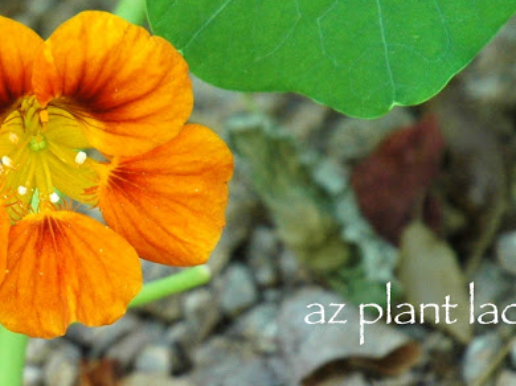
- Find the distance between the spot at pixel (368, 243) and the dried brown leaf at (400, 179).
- 14mm
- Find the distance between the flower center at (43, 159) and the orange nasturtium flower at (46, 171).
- 2mm
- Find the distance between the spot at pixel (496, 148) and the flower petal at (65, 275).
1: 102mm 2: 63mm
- 1
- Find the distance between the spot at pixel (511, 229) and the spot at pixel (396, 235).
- 21mm
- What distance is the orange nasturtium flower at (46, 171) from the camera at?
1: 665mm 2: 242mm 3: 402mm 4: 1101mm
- 2
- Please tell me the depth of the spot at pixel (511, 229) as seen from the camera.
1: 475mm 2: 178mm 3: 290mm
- 3
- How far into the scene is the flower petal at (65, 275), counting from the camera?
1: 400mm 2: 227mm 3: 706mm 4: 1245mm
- 2
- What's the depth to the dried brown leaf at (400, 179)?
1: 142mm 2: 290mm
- 2
